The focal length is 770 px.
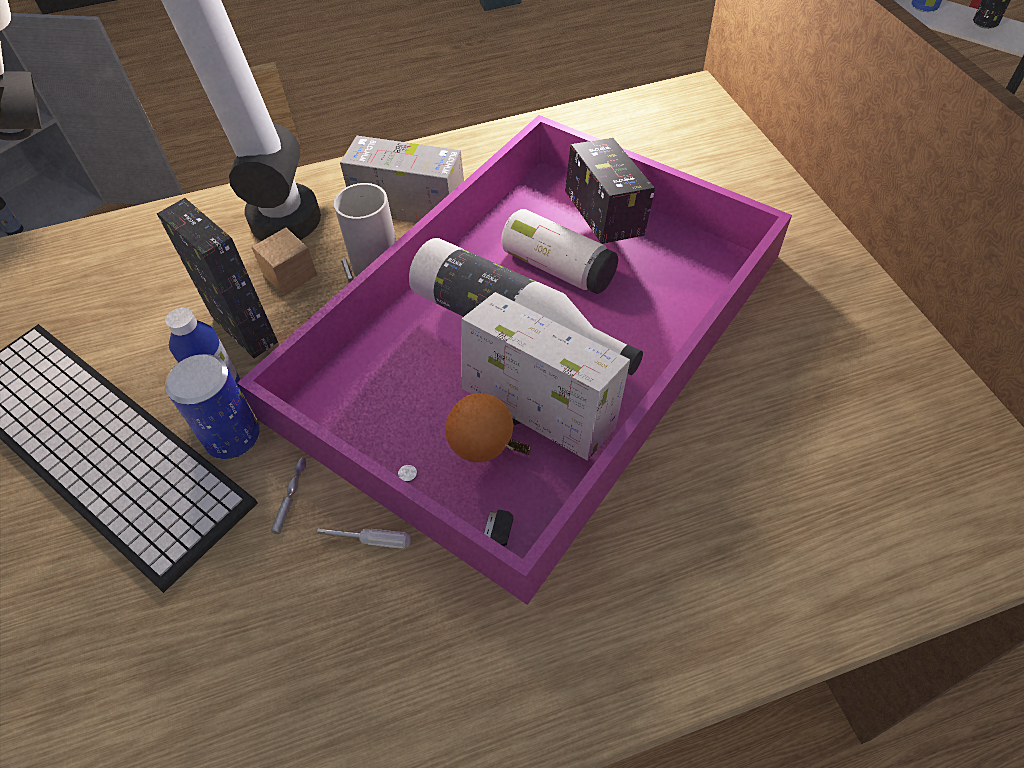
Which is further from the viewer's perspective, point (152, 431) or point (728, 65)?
point (728, 65)

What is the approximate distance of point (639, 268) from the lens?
1.052m

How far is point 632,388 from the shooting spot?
3.065 feet

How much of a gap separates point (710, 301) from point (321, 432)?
20.73 inches

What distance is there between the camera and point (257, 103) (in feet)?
3.178

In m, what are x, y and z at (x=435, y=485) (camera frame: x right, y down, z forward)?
(-0.086, 0.114, 0.865)

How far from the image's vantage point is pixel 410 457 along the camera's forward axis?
2.914 feet

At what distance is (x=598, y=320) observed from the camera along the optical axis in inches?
39.37

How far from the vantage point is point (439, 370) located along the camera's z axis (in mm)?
961

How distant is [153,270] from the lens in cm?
108.9

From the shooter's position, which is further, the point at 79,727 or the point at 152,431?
the point at 152,431

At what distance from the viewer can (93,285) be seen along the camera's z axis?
107.6 centimetres

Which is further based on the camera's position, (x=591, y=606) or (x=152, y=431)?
(x=152, y=431)

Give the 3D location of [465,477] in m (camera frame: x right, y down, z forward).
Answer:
(-0.053, 0.106, 0.870)

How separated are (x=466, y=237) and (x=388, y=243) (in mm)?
129

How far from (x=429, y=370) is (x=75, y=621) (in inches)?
18.33

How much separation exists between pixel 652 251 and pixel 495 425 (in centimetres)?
41.1
